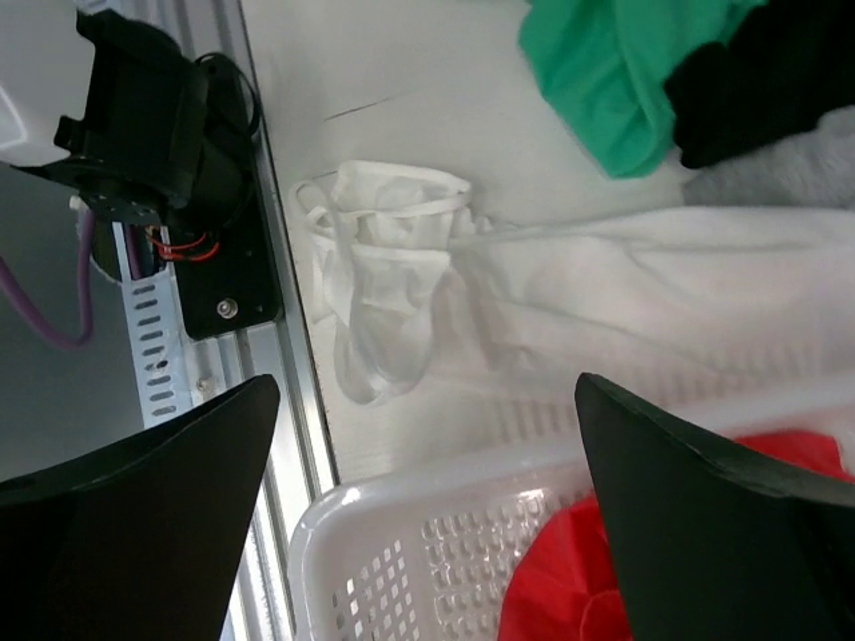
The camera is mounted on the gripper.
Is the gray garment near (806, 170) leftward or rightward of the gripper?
right
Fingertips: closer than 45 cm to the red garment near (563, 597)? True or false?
True.
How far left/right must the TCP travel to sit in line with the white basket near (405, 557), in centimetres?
1.3 to the left
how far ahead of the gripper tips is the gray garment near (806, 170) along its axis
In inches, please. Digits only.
6.7
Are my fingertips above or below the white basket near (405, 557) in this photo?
Above.
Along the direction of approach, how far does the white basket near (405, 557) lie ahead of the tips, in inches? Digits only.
0.4
